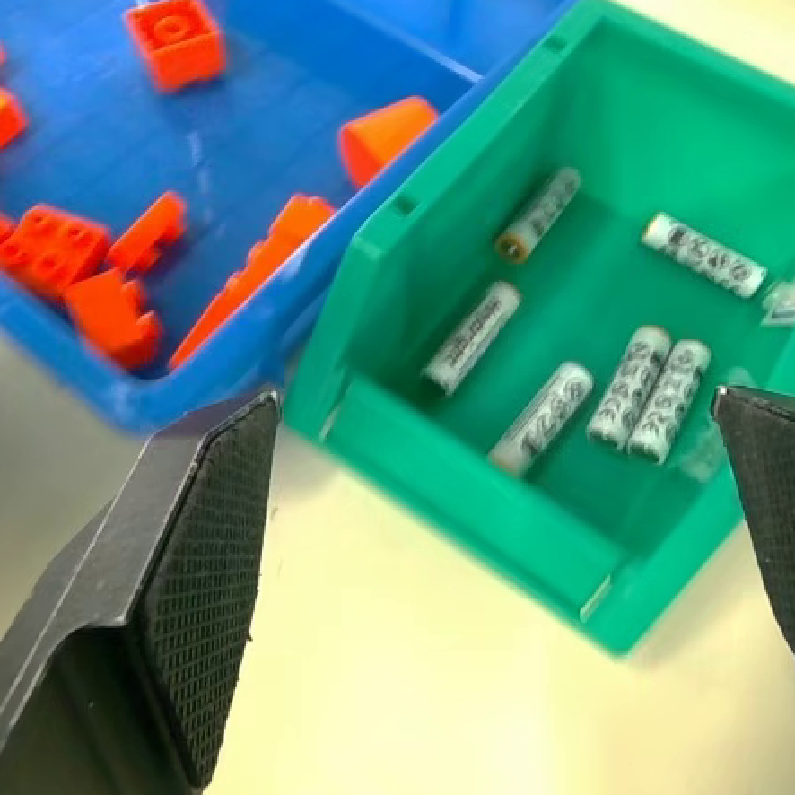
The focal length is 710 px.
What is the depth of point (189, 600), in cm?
6.7
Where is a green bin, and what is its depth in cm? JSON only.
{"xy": [415, 458], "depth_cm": 21.6}
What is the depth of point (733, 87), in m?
0.24
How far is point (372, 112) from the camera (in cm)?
31.5
